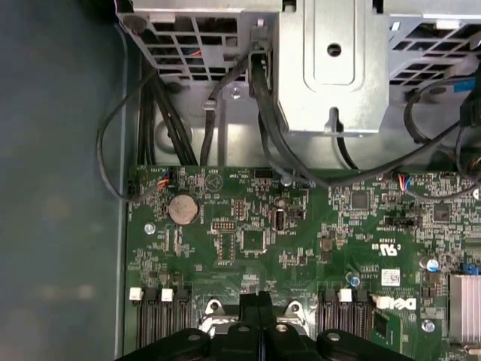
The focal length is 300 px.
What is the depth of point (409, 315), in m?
0.205
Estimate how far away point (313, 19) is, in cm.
12.8
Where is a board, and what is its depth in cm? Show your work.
Position in the image: (296, 242)
Opposite edges: (126, 258), (461, 268)
Size in pixels = sqrt((461 - 126)^2 + (268 - 258)^2) = 335 px
Physical size: about 23.4 cm
Depth = focal length * physical size / size in pixels = 300 * 23.4 / 335 = 21.0 cm
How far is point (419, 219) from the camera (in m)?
0.205
